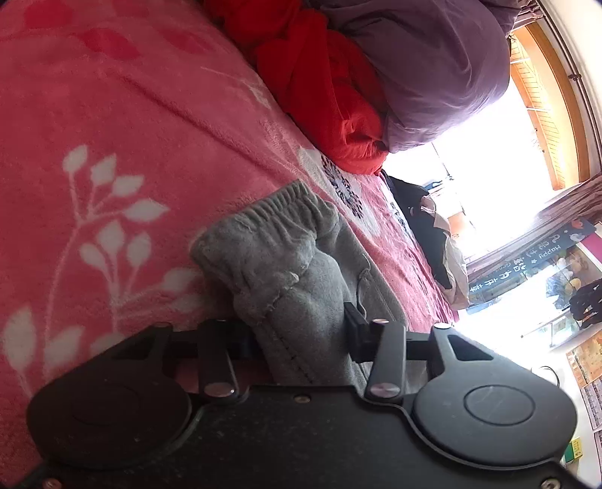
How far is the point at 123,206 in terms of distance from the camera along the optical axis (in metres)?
0.108

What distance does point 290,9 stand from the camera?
0.303m

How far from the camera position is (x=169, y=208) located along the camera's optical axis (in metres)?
0.130

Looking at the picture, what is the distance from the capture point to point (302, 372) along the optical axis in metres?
0.113

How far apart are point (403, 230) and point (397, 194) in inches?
15.49

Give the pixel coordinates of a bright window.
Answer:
(485, 158)

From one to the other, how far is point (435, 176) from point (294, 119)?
3285 millimetres

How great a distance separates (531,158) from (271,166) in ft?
12.432

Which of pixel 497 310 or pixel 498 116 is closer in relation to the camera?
pixel 497 310

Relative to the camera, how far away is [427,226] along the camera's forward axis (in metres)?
0.938

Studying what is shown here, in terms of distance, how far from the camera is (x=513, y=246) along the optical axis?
186.2 centimetres

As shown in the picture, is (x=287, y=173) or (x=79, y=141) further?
(x=287, y=173)

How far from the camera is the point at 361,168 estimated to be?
1.701ft

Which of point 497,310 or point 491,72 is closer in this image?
point 491,72

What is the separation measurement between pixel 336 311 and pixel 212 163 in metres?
0.119

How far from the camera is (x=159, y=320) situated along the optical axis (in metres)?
0.102

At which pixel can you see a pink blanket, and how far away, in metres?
(132, 124), 0.125 metres

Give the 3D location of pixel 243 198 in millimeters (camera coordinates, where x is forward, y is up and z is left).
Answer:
(183, 30, 39)

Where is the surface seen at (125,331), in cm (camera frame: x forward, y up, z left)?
(8.7, -3.3, 6.7)
